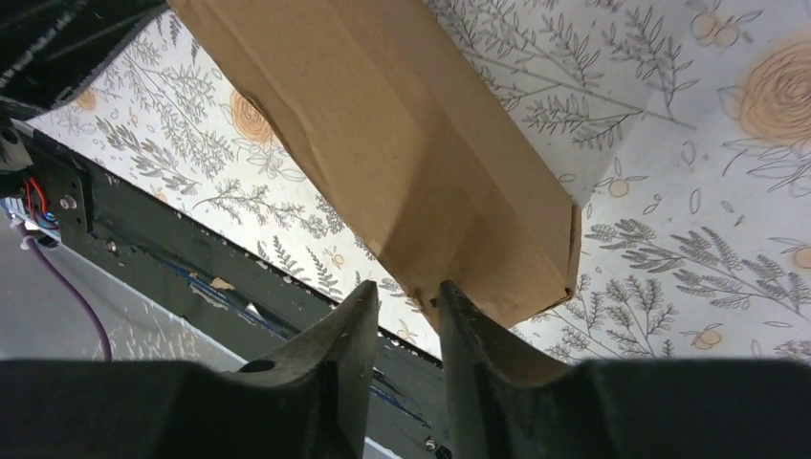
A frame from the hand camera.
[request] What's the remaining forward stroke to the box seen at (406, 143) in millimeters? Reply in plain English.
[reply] The remaining forward travel before the fingers are even with the box is 28 mm.
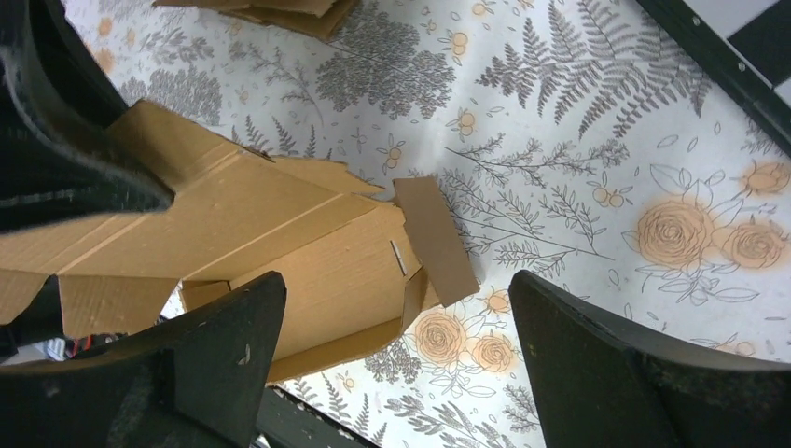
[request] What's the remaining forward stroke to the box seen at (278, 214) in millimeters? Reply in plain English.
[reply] The remaining forward travel before the fingers are even with the box seen at (278, 214) is 91 mm.
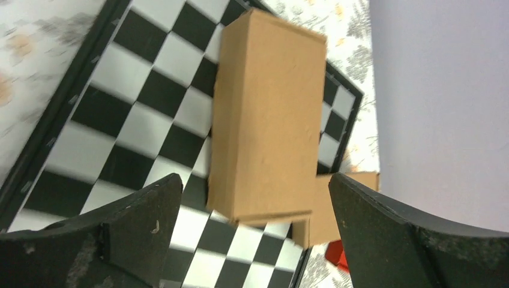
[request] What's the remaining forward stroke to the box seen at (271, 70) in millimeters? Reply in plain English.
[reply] The remaining forward travel before the fingers are even with the box seen at (271, 70) is 115 mm.
